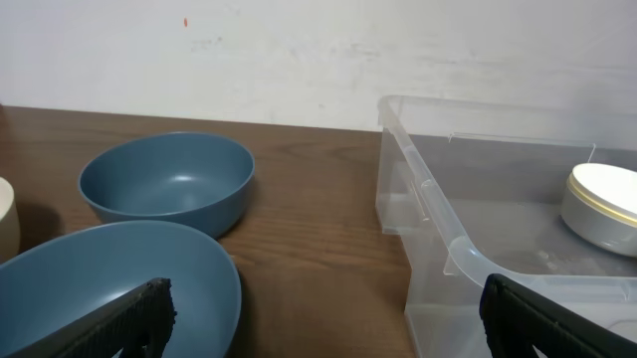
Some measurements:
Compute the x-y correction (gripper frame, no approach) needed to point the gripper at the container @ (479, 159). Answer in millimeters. 199 mm right and 82 mm down.
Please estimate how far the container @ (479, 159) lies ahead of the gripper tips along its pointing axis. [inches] 11.9 in.
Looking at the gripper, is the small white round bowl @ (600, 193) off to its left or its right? Right.
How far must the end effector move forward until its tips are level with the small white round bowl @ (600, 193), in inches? 9.3 in.
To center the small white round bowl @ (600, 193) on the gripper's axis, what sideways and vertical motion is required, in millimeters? 305 mm right and 94 mm down.
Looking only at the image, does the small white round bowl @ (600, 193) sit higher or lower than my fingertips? Higher.
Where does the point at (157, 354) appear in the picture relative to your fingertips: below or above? Below.
